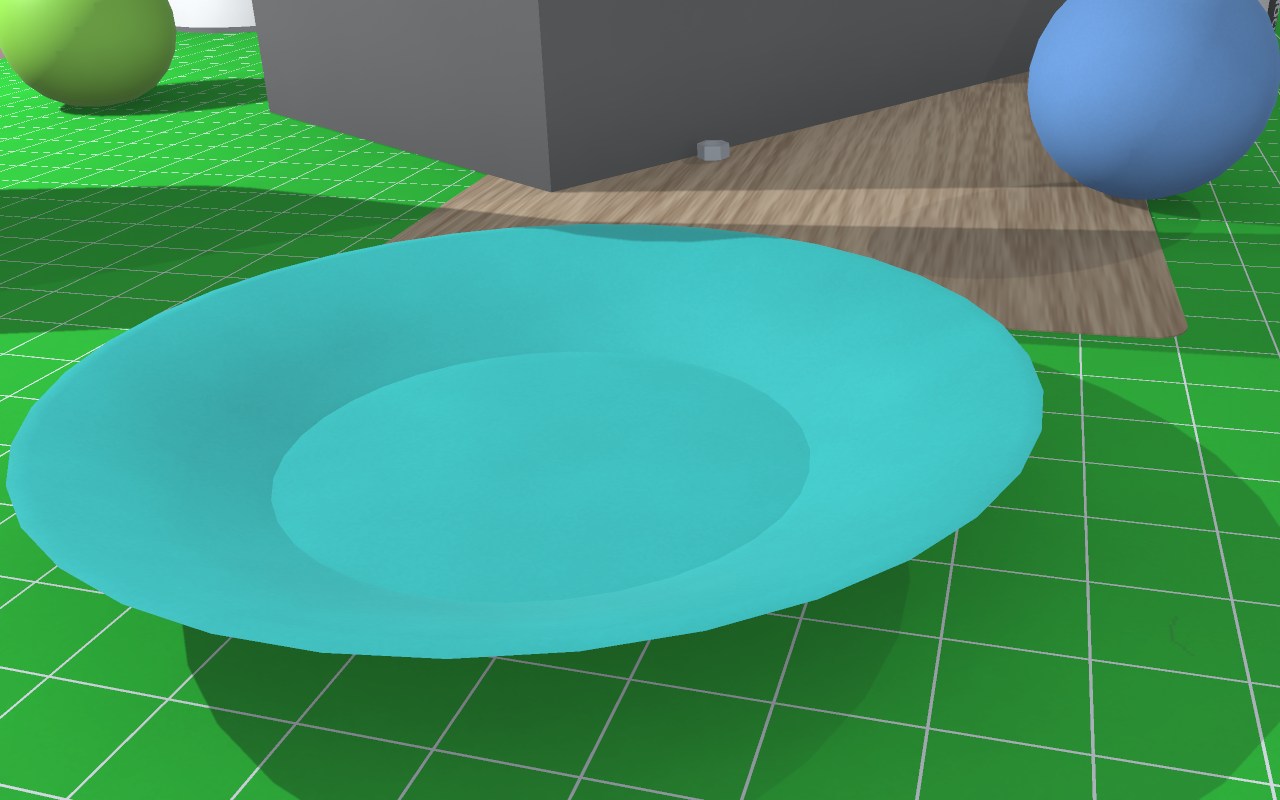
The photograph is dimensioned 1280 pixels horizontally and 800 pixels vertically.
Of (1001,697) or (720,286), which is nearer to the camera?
(1001,697)

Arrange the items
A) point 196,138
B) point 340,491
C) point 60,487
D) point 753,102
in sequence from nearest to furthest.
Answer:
point 60,487, point 340,491, point 753,102, point 196,138

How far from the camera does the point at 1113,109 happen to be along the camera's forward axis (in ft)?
1.083

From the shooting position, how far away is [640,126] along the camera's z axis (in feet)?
1.351

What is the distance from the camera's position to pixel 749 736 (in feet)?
0.508

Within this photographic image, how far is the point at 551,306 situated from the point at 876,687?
13.3 centimetres

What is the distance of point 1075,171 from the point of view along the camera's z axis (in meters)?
0.354

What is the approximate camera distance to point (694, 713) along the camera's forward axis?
0.523 feet

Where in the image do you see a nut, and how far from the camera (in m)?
(713, 150), 0.423 m

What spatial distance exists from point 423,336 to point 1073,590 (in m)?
0.142

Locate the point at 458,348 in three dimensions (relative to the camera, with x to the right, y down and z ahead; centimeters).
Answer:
(-3.8, -1.1, 26.1)

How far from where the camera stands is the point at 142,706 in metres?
0.165

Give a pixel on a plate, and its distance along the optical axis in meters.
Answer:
[525,440], 0.224 meters

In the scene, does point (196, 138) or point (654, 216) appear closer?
point (654, 216)

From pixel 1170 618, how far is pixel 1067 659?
0.76 inches

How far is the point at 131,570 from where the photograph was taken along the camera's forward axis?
0.160 m

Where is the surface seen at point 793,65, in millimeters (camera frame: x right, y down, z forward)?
(56, -123, 452)

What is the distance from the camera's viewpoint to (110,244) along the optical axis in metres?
0.362

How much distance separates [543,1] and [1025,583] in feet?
0.834
